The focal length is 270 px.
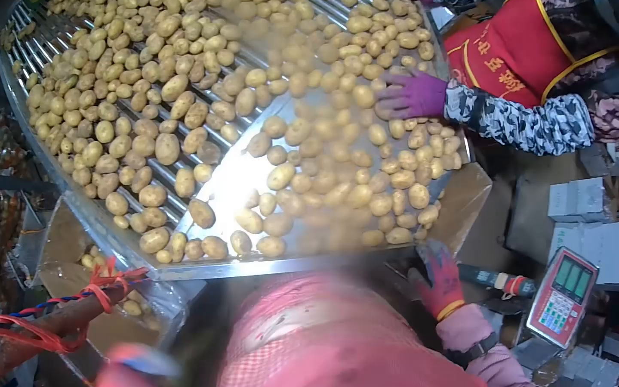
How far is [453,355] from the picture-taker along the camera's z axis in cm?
31.8

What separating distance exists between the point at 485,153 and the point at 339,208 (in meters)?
1.457

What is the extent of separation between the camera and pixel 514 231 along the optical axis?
49.08 inches

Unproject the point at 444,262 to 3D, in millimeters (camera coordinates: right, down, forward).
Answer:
(255, 127, 444)

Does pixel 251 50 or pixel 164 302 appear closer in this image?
pixel 164 302

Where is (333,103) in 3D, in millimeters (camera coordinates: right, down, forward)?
(44, -184, 521)

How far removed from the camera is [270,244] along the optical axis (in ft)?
1.563

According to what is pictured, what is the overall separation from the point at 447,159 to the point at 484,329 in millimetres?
400

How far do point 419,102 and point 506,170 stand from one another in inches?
56.33

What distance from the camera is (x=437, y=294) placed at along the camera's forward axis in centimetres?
39.2

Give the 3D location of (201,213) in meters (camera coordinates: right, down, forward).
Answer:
(-0.197, 0.031, 0.453)

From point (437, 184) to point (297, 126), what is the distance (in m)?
0.357

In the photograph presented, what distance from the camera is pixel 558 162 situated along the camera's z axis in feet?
4.741

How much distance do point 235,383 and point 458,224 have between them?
805mm

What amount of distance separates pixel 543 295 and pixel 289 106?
75.6 centimetres

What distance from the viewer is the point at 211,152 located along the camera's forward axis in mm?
464

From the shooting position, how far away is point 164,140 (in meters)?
0.444

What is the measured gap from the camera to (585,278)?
14.51 inches

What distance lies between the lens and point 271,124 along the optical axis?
493 mm
